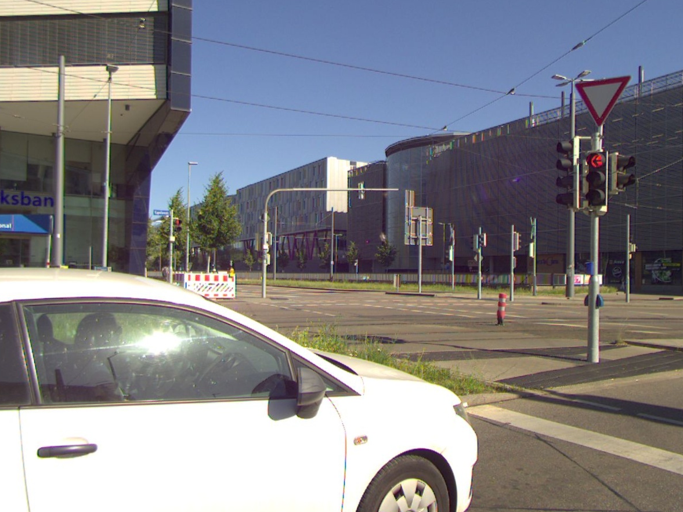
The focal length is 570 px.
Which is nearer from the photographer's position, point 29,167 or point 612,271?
point 29,167

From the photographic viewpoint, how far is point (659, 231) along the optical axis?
65.7 meters

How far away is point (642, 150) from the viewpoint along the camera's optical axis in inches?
2732

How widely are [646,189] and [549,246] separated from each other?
14482 millimetres

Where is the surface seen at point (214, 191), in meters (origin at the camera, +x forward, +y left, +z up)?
(35.93, 8.06, 3.96)

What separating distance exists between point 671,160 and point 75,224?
61.1 m

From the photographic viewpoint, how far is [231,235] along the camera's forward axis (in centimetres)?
3576

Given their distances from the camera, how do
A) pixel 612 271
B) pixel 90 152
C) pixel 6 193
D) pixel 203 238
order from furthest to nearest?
1. pixel 612 271
2. pixel 203 238
3. pixel 90 152
4. pixel 6 193

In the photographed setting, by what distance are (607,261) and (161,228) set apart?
54.3 metres

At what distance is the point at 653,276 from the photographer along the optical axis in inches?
2624

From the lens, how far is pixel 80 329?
268cm

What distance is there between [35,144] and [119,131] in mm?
4774

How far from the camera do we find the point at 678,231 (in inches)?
2519

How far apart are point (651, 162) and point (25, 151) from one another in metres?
63.8

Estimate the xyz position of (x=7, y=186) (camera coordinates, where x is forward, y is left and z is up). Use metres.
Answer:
(30.08, 18.03, 3.57)

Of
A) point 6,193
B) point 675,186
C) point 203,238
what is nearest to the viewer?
point 6,193

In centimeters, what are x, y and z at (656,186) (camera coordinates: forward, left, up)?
(6637, -3546, 748)

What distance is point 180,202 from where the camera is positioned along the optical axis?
146ft

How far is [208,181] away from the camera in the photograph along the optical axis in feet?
118

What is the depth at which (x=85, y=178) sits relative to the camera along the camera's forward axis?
36.3 meters

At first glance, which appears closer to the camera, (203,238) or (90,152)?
(90,152)

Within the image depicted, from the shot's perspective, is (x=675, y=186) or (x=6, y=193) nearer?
(x=6, y=193)

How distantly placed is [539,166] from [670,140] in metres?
17.3
